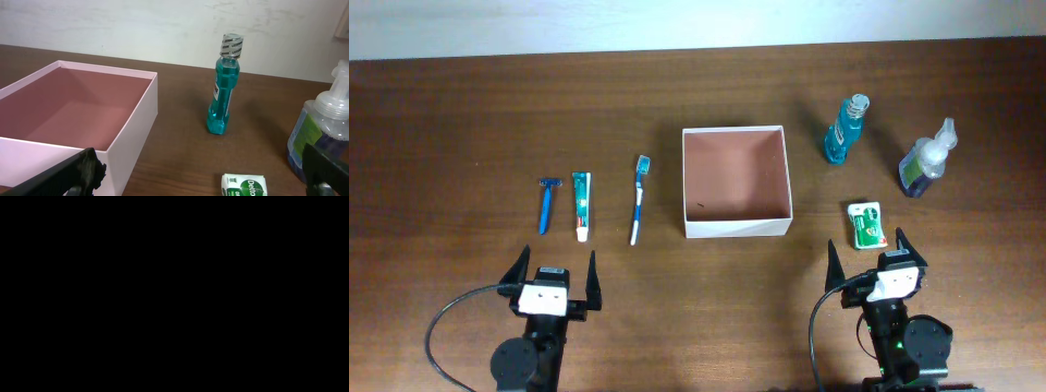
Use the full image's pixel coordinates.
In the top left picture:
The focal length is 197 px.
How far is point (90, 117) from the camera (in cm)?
37.4
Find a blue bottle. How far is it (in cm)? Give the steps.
Pixel: (223, 87)
Opposite edges: (215, 82), (235, 85)
Span in the image = √((235 − 215)² + (85 − 82)²) = 20 px
Real span ≈ 3.3 cm
Depth = focal length × real span / span in the image = 197 × 3.3 / 20 = 32.5 cm
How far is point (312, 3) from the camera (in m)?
0.51
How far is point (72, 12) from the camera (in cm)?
59.0
